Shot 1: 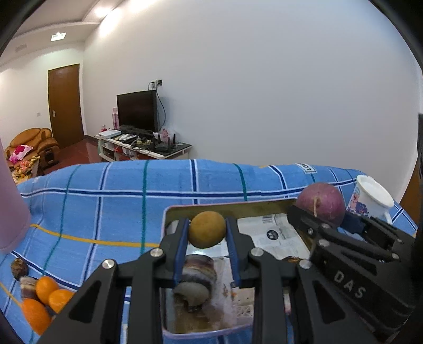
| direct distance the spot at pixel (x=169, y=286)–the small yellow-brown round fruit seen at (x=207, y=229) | 4.8 centimeters |
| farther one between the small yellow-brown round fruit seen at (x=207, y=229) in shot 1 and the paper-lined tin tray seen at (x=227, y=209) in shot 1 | the paper-lined tin tray |
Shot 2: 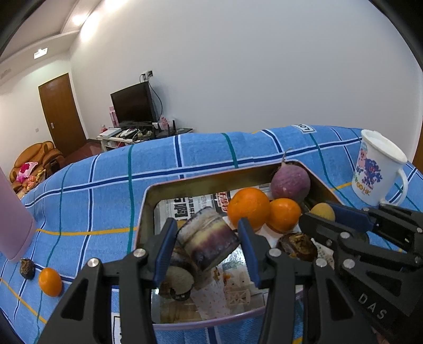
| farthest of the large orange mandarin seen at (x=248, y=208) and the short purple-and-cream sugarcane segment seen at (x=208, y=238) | the large orange mandarin |
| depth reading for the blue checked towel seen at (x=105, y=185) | 21.9 centimeters |
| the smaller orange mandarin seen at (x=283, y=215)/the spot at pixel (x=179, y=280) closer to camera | the spot at pixel (x=179, y=280) |
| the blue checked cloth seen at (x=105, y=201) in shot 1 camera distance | 21.9 centimeters |
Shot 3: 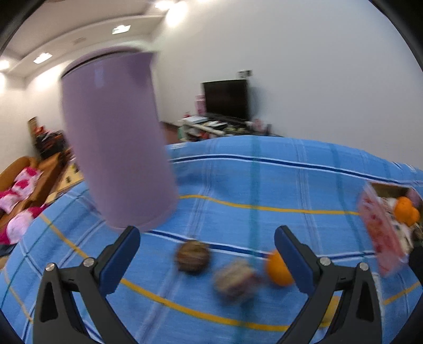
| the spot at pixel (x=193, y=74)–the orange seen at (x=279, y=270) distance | 271.9 centimeters |
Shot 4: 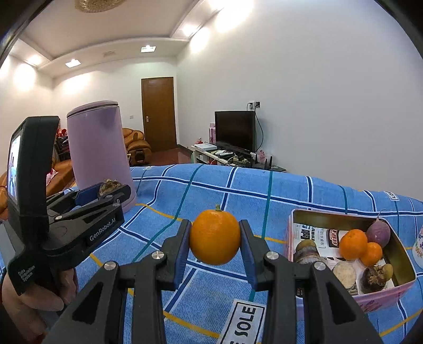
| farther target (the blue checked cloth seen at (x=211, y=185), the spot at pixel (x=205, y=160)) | the spot at pixel (x=205, y=160) |
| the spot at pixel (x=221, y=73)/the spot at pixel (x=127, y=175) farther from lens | the spot at pixel (x=221, y=73) |
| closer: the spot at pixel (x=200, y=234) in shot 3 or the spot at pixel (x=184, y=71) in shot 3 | the spot at pixel (x=200, y=234) in shot 3 |
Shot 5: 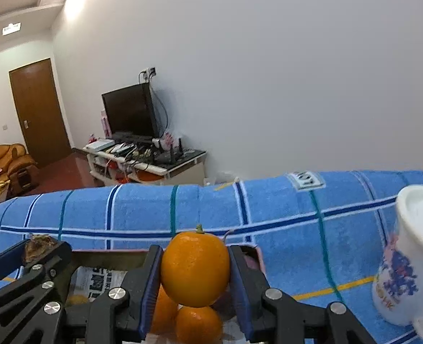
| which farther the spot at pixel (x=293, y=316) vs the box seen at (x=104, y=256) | the box seen at (x=104, y=256) |
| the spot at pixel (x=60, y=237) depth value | 22.6 centimeters |
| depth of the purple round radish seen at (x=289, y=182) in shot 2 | 16.4 centimeters |
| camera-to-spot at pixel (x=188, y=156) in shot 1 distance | 159.6 centimeters |
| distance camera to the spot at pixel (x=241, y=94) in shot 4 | 178.7 centimeters |
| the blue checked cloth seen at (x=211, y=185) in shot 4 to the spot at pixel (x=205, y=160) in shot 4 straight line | 198.2 centimeters |
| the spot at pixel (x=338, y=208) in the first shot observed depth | 9.9 centimeters |
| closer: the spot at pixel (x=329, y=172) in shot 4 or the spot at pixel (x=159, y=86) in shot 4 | the spot at pixel (x=329, y=172) in shot 4 |
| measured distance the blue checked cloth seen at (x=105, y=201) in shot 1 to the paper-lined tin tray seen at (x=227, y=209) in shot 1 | 18.8 centimeters |
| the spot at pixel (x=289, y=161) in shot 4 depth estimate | 142.2 centimeters |
